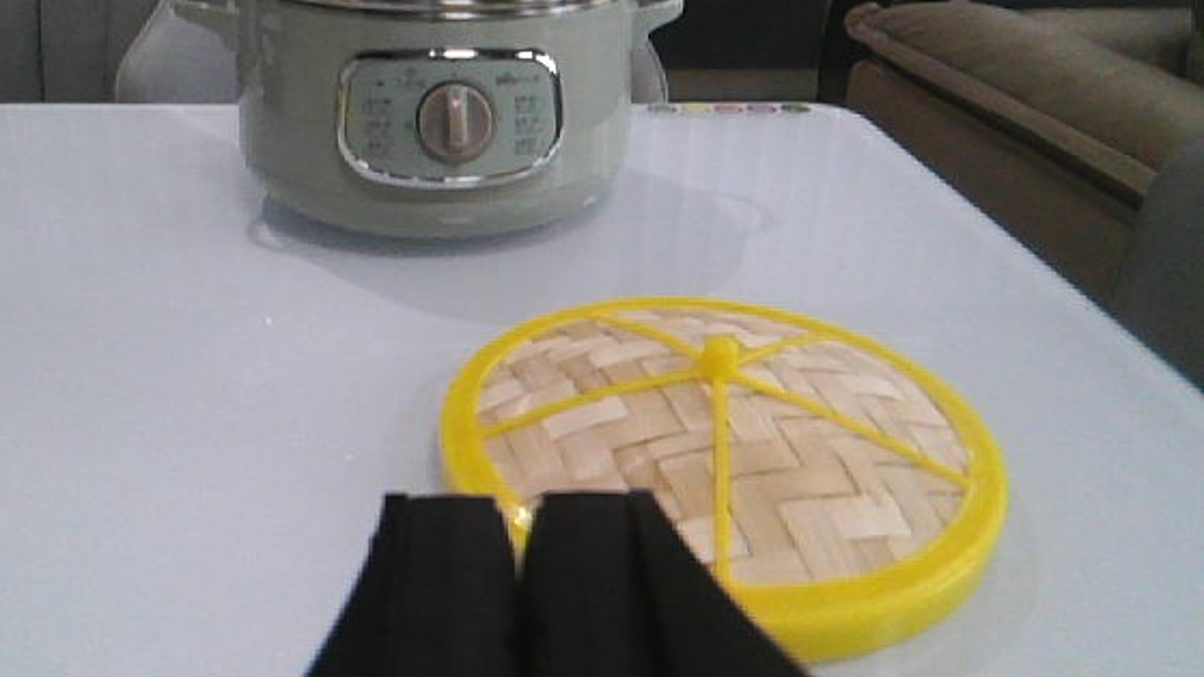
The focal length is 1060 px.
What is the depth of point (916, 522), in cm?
36.9
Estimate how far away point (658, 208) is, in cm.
68.7
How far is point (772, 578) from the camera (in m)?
0.343
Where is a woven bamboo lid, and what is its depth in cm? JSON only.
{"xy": [819, 471], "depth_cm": 37.9}
